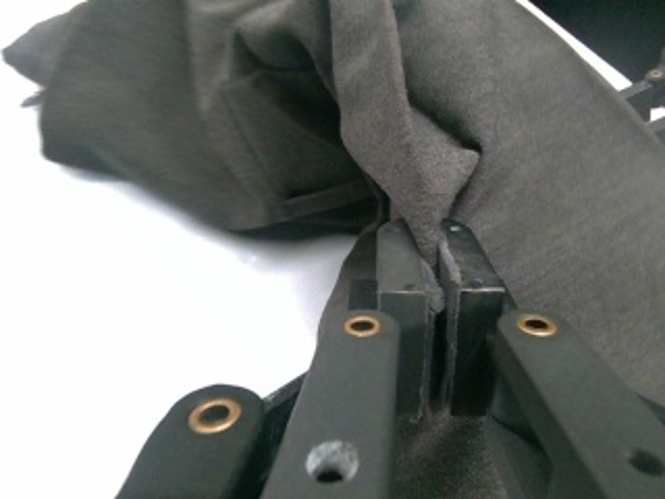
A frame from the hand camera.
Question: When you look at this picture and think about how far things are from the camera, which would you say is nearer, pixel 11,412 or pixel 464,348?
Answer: Pixel 464,348.

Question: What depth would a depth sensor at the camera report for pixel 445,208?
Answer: 4.2 inches.

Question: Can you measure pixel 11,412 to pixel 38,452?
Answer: 0.6 inches.

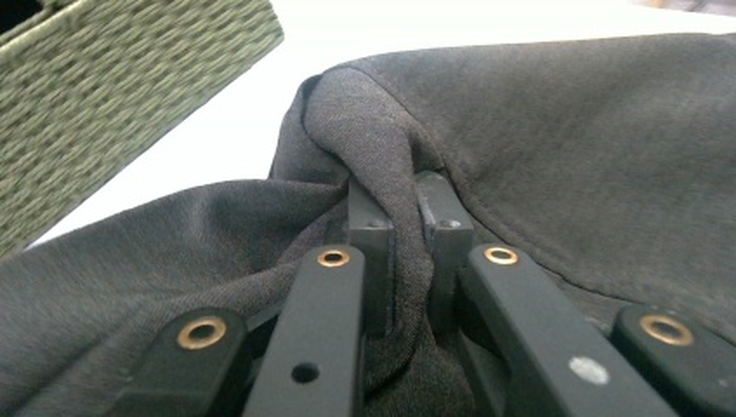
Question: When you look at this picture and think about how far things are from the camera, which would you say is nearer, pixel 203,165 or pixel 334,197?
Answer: Pixel 334,197.

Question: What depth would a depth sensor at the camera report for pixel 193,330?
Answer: 2.4 inches.

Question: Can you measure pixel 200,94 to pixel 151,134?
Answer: 2.3 inches.

